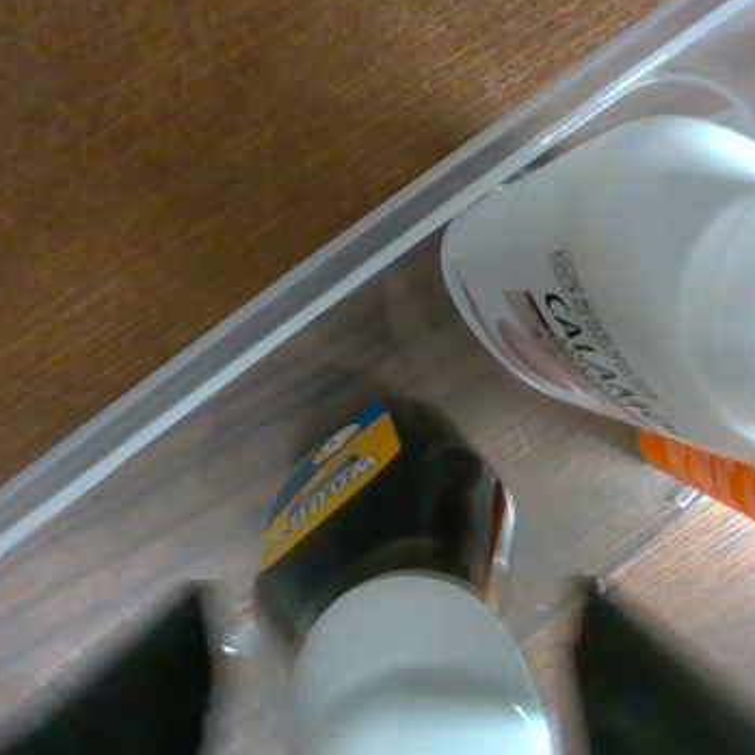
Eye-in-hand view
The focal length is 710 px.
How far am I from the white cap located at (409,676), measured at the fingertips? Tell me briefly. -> Looks like 20 mm.
